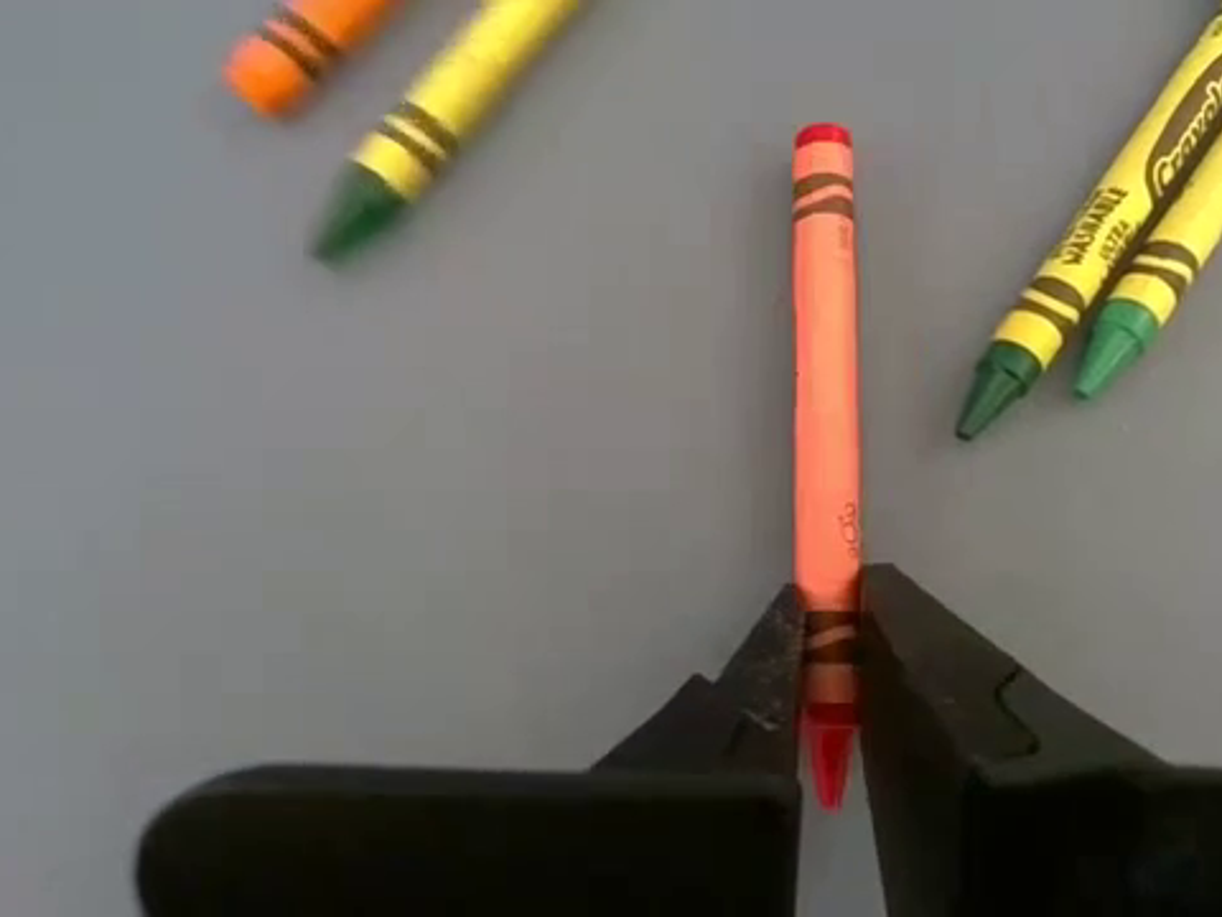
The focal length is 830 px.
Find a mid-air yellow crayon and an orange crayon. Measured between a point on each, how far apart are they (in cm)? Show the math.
Mid-air yellow crayon: at (1205, 87), depth ≈ 11.4 cm
Orange crayon: at (821, 212), depth ≈ 10.8 cm
Offset in the image plane ≈ 5.8 cm
Depth offset = 11.4 − 10.8 = 0.6 cm
Straight-line distance = √(offset in the image plane² + depth offset²) = √(5.8² + 0.6²) = 5.8 cm
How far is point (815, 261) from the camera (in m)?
0.107
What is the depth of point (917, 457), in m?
0.109
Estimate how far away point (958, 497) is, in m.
0.108
